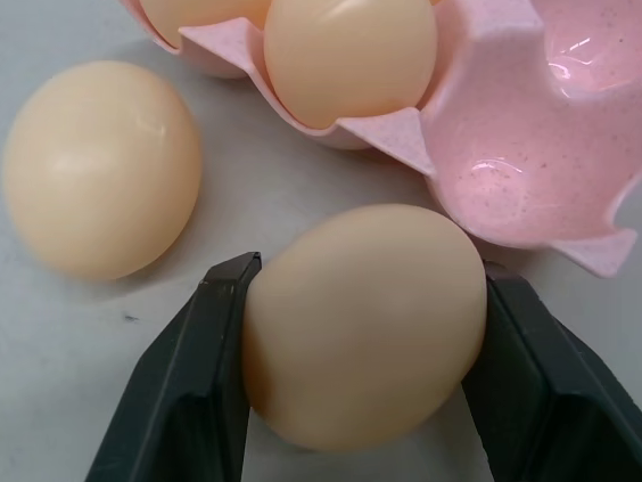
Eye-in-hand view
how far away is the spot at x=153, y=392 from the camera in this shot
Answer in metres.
Close to 0.062 m.
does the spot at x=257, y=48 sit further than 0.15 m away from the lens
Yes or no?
No.
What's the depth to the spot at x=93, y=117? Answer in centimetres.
Roughly 8.2 cm.
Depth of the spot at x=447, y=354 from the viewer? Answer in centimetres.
About 7.3 cm.
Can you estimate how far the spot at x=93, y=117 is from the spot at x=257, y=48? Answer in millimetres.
approx 38 mm
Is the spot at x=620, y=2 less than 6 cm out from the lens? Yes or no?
No.
